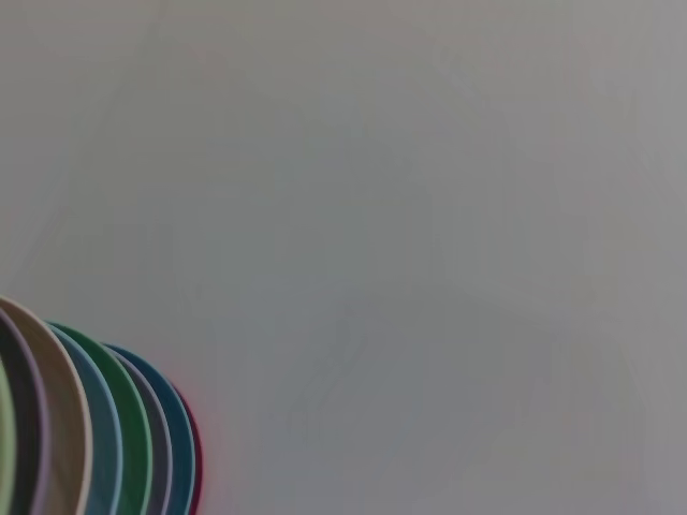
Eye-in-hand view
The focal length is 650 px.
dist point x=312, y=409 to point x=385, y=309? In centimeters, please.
9.4 centimeters.

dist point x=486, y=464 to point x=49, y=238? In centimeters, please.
41.8 centimeters.

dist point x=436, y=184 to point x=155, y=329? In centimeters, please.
26.0 centimeters.

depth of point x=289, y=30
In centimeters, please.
60.8 centimeters.

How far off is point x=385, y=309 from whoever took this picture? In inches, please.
20.0 inches.

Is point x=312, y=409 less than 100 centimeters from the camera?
Yes.

